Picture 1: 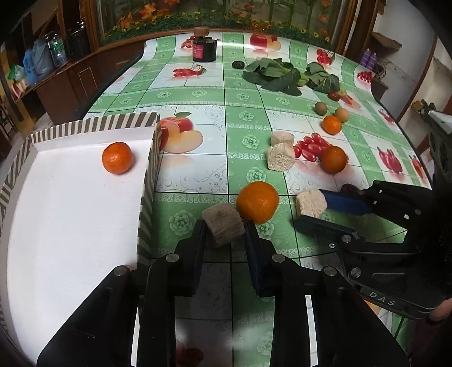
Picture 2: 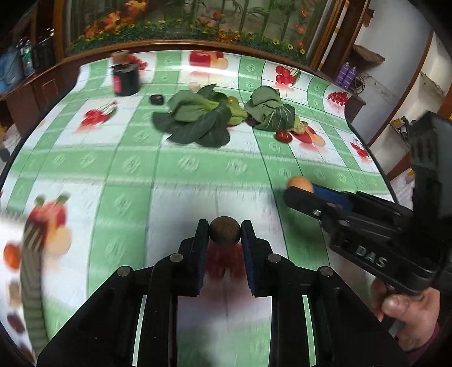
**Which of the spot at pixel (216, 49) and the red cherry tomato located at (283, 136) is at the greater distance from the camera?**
The spot at pixel (216, 49)

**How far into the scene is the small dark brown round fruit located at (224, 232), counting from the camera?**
11.4cm

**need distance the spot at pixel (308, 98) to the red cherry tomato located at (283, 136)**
24.2cm

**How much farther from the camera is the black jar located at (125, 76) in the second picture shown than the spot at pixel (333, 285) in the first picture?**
17.9cm

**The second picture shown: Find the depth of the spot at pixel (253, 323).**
11.6cm

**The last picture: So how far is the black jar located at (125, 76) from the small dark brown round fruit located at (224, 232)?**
31.4cm

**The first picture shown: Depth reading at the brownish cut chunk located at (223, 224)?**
10.8cm

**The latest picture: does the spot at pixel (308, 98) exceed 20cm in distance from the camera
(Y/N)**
Y

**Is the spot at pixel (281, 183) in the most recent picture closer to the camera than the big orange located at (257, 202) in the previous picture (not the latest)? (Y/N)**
N

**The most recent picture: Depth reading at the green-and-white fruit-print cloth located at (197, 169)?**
19.8cm

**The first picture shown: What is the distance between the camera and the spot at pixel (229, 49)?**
37.9cm

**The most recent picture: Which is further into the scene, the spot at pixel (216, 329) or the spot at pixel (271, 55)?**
The spot at pixel (271, 55)

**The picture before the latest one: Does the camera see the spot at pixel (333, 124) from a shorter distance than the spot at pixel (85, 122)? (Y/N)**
N

